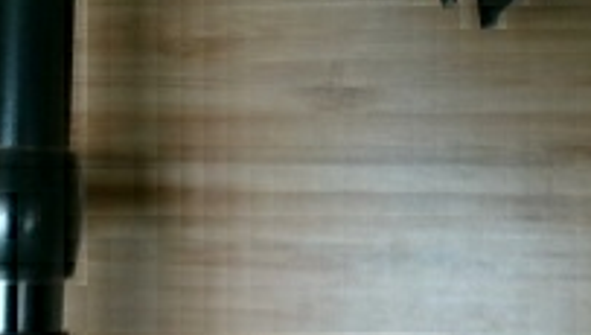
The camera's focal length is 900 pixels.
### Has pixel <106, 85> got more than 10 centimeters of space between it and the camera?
Yes

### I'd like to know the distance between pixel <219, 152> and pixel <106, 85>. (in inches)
1.6 inches

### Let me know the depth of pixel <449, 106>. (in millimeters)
248 millimeters

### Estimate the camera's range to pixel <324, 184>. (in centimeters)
25.5 centimeters

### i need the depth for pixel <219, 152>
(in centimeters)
26.2 centimeters

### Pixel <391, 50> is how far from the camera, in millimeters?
252 millimeters

